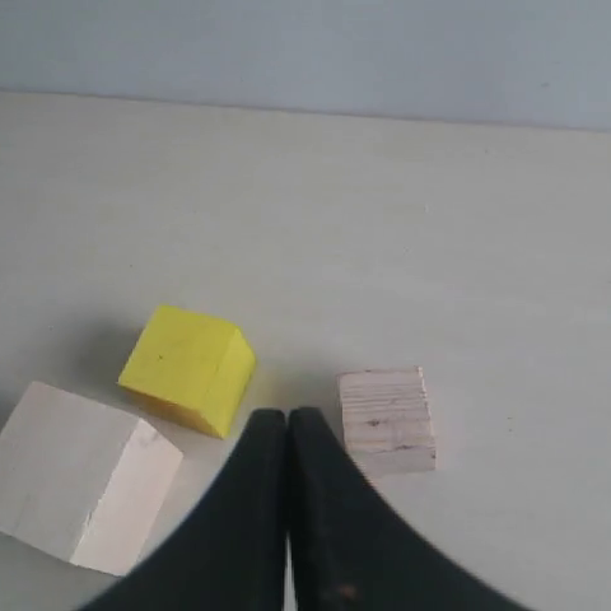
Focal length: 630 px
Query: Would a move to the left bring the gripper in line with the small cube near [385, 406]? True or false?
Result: False.
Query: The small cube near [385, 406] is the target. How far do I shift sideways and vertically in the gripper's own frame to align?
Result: 6.2 cm to the right, 12.0 cm down.
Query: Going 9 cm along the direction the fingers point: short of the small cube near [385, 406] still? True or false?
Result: True.
